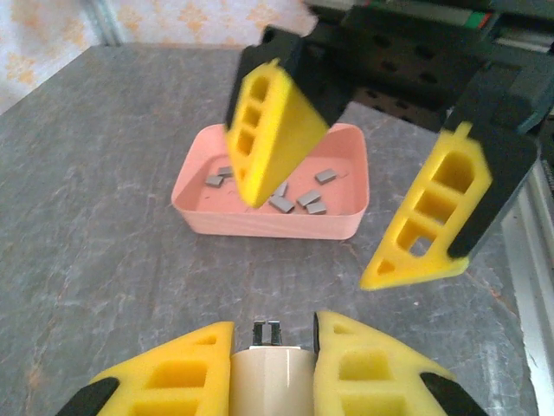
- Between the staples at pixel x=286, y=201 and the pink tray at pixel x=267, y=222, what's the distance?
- 2.1 inches
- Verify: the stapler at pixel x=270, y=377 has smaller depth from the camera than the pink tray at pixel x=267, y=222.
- Yes
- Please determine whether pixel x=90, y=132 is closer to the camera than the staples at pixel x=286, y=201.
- No
